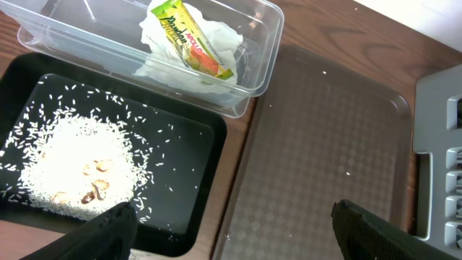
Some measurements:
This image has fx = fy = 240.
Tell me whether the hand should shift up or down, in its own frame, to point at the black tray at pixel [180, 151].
down
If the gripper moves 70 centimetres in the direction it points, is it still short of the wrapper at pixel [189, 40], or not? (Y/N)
N
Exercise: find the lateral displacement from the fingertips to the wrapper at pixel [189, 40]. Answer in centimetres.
6.1 centimetres left
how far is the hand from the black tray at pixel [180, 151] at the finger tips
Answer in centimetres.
25.4 centimetres
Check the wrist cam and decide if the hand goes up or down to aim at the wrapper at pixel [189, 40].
up
